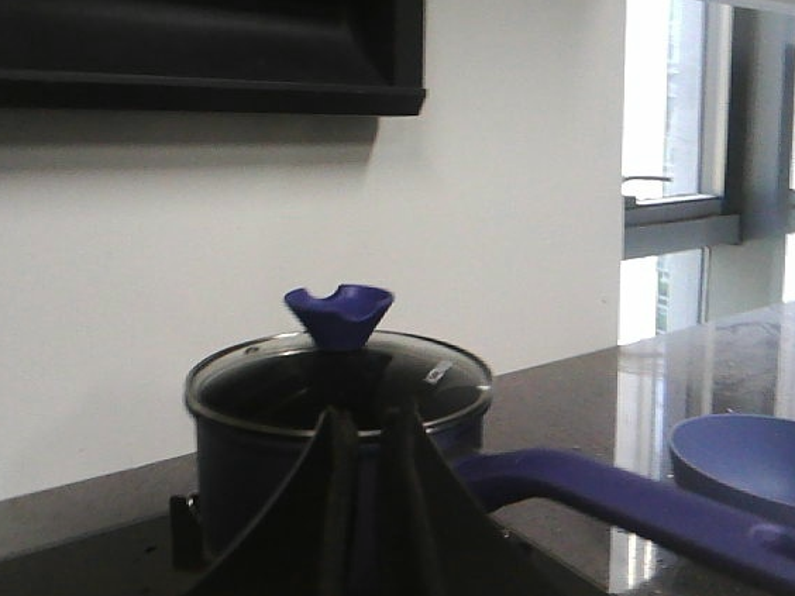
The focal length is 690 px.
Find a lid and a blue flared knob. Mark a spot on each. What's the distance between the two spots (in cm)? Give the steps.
Lid: at (271, 385), depth ≈ 35.6 cm
Blue flared knob: at (343, 319), depth ≈ 36.0 cm
Gap across the image ≈ 5.0 cm
Depth gap = 36.0 − 35.6 = 0.4 cm
Total distance = √(gap across the image² + depth gap²) = √(5.0² + 0.4²) = 5.0 cm
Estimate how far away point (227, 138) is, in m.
0.606
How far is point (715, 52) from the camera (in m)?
1.610
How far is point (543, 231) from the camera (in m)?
0.828
